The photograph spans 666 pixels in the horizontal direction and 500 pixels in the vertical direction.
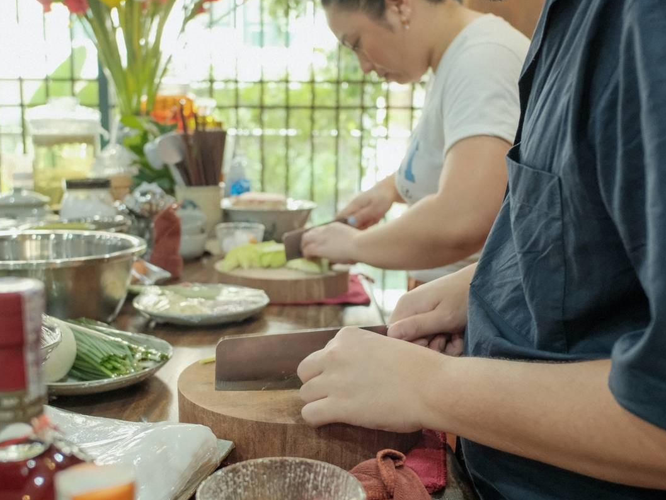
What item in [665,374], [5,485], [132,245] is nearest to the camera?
[5,485]

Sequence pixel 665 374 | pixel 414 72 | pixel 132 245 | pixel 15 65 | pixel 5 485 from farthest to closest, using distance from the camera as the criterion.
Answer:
pixel 15 65
pixel 414 72
pixel 132 245
pixel 665 374
pixel 5 485

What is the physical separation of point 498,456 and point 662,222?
37 centimetres

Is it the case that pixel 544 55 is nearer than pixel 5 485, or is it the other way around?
pixel 5 485

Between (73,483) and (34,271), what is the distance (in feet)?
3.50

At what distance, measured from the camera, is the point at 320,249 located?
2053 mm

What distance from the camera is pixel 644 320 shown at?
2.27 feet

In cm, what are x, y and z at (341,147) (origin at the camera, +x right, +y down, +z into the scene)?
(6, -73, 543)

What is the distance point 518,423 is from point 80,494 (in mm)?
493

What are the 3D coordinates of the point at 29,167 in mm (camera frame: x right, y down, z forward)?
(-1266, -345, 3127)

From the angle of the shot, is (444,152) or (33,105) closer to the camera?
(444,152)

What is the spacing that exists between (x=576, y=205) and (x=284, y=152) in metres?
4.98

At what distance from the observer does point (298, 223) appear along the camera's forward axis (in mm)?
2868

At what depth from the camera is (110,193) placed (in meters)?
2.43

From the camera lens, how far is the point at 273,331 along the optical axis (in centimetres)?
156

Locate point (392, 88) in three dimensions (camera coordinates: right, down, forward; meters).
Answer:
(0.42, -1.14, 5.36)

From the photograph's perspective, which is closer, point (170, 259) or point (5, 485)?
point (5, 485)

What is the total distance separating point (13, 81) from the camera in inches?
190

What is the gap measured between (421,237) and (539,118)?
1211 mm

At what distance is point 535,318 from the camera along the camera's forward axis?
0.77 meters

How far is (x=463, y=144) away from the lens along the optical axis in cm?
185

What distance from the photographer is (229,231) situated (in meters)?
2.41

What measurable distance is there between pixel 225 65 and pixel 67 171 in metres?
2.09
